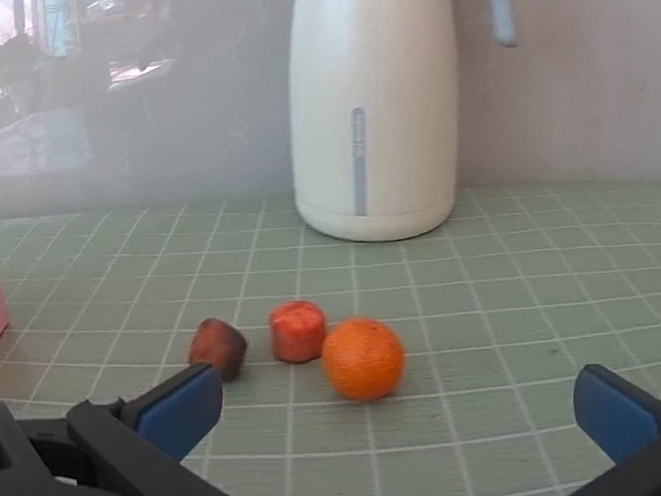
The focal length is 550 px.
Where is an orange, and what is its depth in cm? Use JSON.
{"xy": [361, 349], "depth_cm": 24.2}
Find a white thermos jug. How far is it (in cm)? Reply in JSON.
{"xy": [373, 38], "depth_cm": 34.9}
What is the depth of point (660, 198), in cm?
48.8
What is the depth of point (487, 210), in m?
0.462
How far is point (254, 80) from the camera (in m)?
0.477
